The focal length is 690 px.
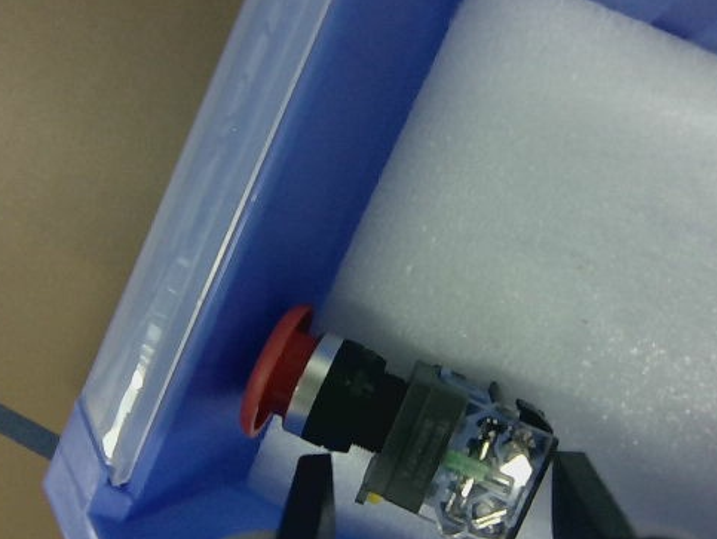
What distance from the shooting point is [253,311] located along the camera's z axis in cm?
18.4

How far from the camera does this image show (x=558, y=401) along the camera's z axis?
0.202 meters

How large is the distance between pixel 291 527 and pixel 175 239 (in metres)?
0.083

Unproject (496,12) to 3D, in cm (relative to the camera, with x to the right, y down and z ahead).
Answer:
(4.0, -7.5, 19.6)

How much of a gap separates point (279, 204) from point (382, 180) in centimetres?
4.2

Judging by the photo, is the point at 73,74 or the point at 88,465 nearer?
the point at 88,465

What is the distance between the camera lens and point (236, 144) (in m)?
0.170

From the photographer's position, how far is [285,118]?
16.5 cm

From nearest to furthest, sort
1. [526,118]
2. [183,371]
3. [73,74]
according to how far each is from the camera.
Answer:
1. [183,371]
2. [526,118]
3. [73,74]

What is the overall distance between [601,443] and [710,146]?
92 mm

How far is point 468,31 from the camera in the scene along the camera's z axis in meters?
0.198

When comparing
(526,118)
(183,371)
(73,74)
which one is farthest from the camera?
(73,74)

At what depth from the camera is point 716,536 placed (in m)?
0.200

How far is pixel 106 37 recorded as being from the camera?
9.23 inches

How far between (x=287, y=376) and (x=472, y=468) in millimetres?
53

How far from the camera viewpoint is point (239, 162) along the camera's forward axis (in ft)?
0.554

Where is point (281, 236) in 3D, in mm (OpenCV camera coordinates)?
(-20, -9, 181)

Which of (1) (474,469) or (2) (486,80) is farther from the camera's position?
(2) (486,80)

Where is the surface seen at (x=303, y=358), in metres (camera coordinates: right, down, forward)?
(-0.014, 0.023, 0.182)

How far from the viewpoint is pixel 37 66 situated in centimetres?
23.8

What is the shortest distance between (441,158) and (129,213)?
110 millimetres

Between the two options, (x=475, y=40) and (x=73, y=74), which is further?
(x=73, y=74)

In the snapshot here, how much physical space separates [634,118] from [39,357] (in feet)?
0.692
